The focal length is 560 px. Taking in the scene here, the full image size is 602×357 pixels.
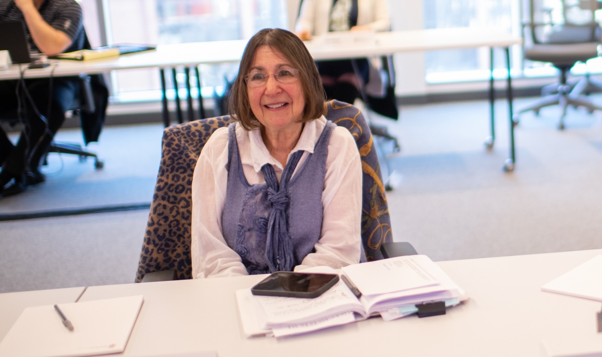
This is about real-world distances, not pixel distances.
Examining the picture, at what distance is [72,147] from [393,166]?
7.49 feet

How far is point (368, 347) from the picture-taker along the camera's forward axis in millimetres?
908

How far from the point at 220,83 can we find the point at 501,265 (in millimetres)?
4731

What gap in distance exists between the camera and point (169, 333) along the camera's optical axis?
3.22 ft

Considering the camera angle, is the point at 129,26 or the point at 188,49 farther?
the point at 129,26

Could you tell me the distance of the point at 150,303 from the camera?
110cm

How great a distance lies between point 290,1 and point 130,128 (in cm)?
189

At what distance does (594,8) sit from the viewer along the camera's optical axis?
14.3 ft

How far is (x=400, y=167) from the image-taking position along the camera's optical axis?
3.75 meters

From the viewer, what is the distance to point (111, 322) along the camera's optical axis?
101 cm

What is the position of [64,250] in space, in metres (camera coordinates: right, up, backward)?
(-1.15, -0.35, -2.76)

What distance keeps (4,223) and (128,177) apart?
87cm

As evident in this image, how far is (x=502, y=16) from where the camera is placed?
18.2 ft

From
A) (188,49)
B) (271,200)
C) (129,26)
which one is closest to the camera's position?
(271,200)

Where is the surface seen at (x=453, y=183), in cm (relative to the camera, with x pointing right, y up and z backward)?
(92, -3, -342)

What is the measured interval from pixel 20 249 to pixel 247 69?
1.95 metres

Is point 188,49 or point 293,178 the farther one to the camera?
point 188,49

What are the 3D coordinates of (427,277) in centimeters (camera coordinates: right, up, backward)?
(24, -19, -105)

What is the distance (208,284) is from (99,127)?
2779 mm

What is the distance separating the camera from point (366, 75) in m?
3.79

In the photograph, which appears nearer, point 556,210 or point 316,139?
point 316,139

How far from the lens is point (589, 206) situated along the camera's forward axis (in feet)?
9.65

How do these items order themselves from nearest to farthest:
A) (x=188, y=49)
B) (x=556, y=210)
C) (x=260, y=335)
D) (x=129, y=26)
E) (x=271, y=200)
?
(x=260, y=335) < (x=271, y=200) < (x=556, y=210) < (x=188, y=49) < (x=129, y=26)
